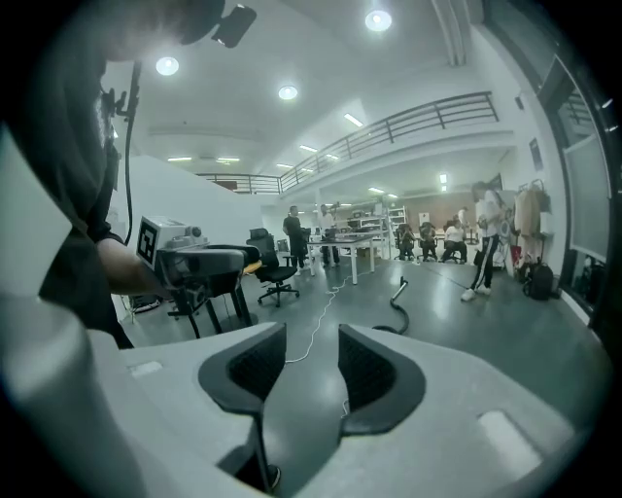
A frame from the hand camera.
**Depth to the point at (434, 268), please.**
About 2.43 m

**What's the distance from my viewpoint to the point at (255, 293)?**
About 2.62 m

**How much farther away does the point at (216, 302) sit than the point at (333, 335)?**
About 0.97 m

